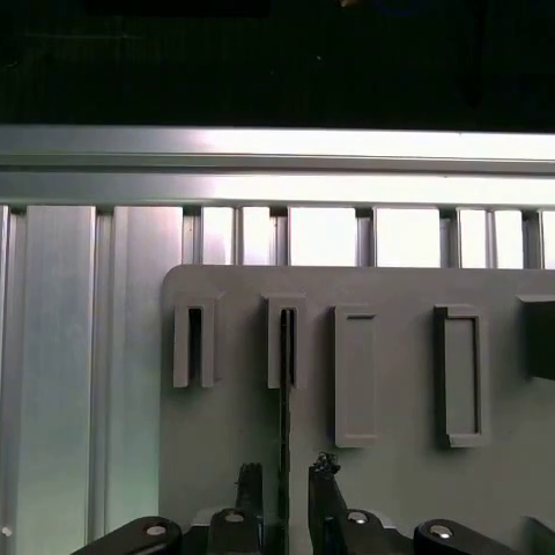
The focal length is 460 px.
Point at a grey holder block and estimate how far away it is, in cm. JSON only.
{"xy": [461, 326], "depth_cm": 19.4}
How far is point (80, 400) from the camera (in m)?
0.201
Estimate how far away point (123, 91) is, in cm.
99.8
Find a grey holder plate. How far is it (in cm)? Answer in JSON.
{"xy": [417, 361], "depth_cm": 20.1}
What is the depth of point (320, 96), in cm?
102.1
